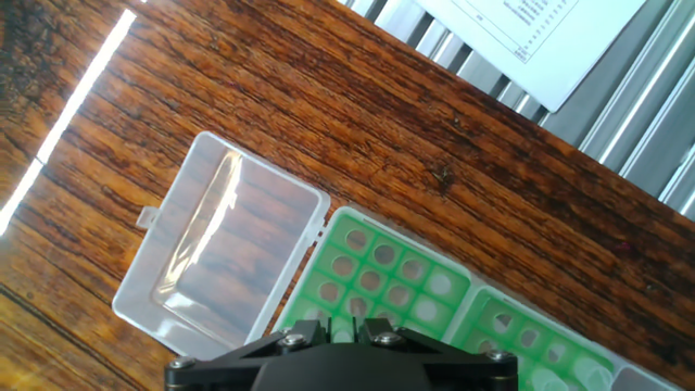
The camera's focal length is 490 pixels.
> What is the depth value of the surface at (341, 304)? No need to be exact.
11 in
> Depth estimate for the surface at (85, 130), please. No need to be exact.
16 in
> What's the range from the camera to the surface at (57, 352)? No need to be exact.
17 in
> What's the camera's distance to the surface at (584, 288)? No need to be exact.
16 in
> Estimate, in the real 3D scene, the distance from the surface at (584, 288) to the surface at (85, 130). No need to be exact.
17 in
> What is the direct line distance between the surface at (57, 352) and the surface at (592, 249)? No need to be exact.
18 in
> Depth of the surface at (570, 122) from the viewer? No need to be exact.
16 in
